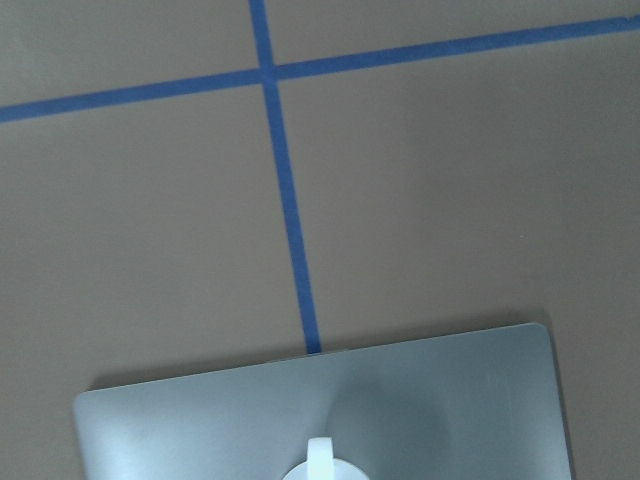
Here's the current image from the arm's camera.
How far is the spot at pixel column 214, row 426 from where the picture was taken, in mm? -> 333mm
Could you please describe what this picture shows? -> A flat, silvery panel with rounded corners and a white round piece with a tab lies at the bottom of a plain greyish-brown surface crossed by two blue lines.
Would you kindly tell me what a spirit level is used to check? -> It is used to check whether a surface is perfectly horizontal or vertical.
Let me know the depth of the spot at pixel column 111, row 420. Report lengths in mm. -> 337mm
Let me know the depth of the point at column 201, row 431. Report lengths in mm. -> 333mm
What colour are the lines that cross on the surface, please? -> Blue
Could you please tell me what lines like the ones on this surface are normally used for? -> Marking out areas or positions
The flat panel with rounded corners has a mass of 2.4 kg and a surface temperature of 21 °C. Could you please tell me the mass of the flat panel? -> 2.4 kg
